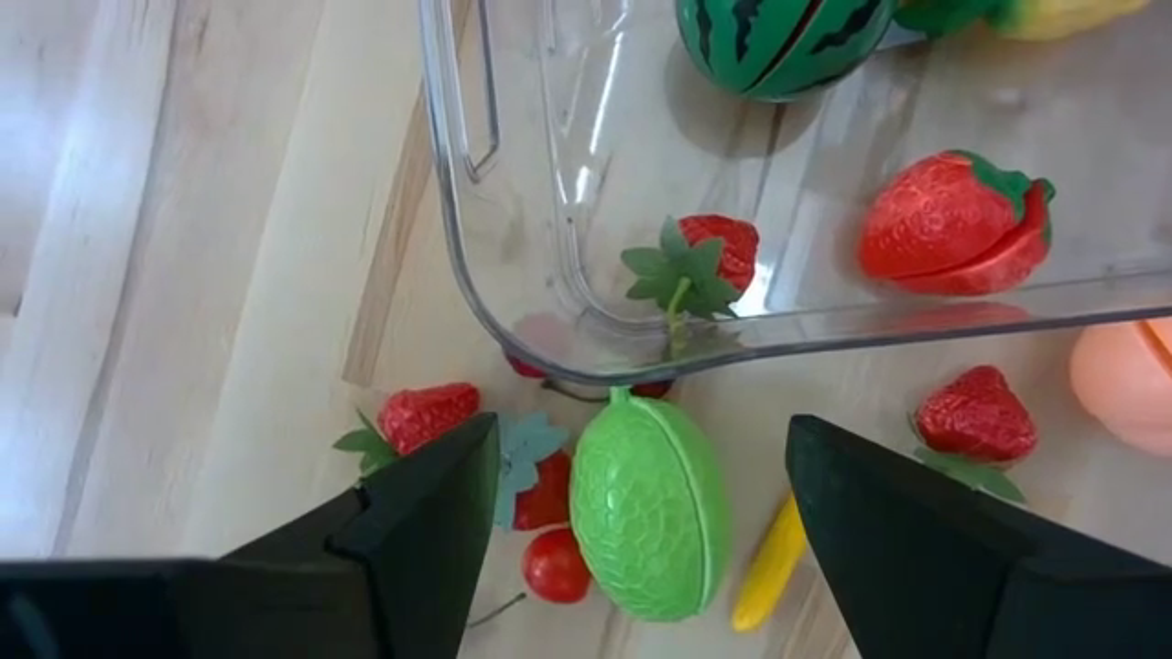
Quick check: width of the lime green fruit at <649, 506>?

4.7 cm

Tell me the distance from the camera to the red tomato at <555, 570>.

19.5 cm

Taking depth into account, what's the distance between the red tomato at <555, 570> and the lime green fruit at <649, 506>?

4.5 cm

Between the tupperware and the striped watermelon, which is at greater depth?

the tupperware

